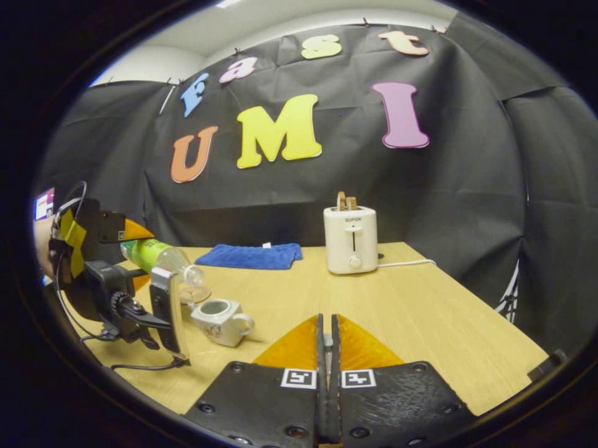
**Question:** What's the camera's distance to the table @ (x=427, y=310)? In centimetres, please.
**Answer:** 29 centimetres.

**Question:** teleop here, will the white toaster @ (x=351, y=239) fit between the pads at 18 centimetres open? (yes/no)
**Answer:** Yes.

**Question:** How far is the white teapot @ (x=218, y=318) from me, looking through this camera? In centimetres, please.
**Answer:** 21 centimetres.

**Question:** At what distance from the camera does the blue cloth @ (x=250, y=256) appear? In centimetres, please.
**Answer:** 64 centimetres.

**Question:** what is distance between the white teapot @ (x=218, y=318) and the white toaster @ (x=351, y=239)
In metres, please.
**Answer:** 0.34 metres.

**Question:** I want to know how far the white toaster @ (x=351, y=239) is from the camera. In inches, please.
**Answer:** 19 inches.

